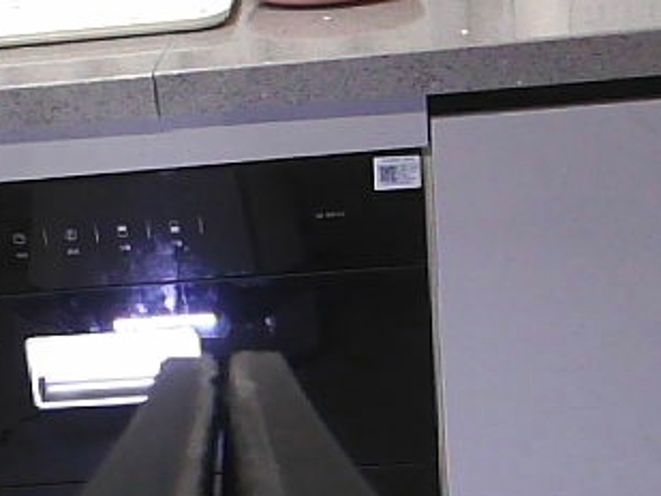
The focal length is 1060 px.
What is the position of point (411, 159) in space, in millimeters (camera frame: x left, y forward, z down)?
(-70, 922, -77)

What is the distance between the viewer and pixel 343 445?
1.036 meters

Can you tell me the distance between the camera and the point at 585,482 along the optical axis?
41.54 inches

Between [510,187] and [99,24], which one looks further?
[99,24]

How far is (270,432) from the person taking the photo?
98 millimetres

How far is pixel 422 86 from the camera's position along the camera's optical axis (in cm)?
88.2

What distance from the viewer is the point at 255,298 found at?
97.2cm

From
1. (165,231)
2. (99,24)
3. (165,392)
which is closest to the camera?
(165,392)

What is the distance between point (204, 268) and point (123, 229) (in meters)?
0.082

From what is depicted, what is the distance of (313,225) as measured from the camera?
3.101ft

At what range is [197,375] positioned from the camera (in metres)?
0.110

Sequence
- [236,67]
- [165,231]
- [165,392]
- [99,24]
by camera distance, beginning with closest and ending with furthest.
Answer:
[165,392] < [236,67] < [165,231] < [99,24]

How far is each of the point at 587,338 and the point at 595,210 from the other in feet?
0.407

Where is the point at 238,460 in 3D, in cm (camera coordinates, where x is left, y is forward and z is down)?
(0.9, 10.1, 2.0)

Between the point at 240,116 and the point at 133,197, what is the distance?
0.124m

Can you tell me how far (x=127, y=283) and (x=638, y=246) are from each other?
17.77 inches

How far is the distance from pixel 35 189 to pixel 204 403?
859 millimetres

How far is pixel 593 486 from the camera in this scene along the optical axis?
1.057m

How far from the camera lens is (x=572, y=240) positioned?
95.2cm

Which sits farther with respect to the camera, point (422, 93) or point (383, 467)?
point (383, 467)

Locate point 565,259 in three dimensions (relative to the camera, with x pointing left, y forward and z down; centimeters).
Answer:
(-20.4, 96.0, 0.9)

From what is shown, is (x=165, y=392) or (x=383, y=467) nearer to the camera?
(x=165, y=392)

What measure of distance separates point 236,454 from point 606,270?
0.897m
